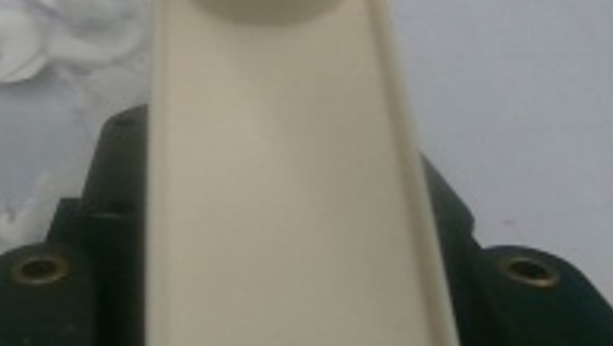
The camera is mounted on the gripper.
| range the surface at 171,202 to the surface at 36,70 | 110 mm |
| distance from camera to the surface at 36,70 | 169 mm |
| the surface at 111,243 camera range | 80 mm |
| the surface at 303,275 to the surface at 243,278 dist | 6 mm |
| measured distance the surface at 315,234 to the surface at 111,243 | 24 mm |
